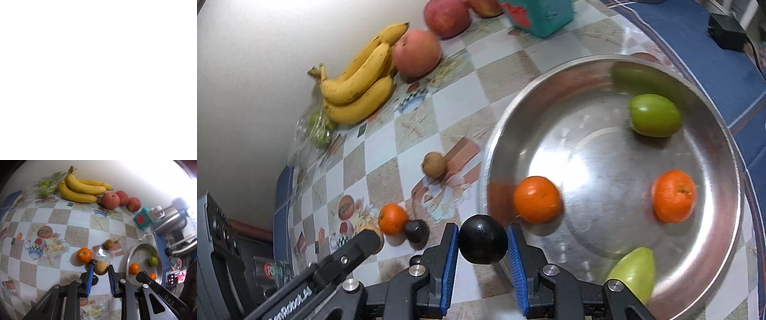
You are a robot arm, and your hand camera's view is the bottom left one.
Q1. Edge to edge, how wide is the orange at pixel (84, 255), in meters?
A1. 0.036 m

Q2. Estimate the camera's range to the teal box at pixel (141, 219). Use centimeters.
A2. 27.8 cm

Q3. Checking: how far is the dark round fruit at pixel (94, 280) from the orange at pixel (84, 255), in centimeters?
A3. 6.1 cm

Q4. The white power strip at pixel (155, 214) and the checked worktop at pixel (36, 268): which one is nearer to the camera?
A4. the checked worktop

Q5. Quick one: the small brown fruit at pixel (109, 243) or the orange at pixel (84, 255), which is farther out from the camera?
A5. the small brown fruit

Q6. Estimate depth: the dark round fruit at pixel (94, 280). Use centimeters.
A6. 16.1 cm

